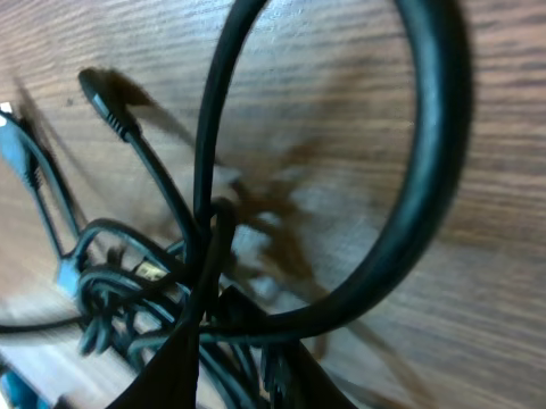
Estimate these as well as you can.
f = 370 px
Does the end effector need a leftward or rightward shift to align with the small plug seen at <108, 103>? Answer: left
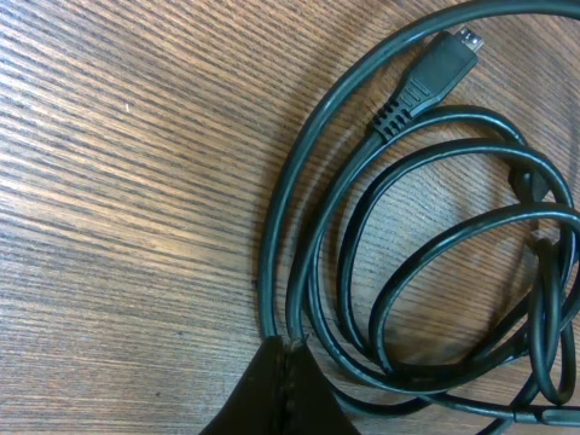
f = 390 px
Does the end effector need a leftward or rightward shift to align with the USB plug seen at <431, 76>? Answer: right
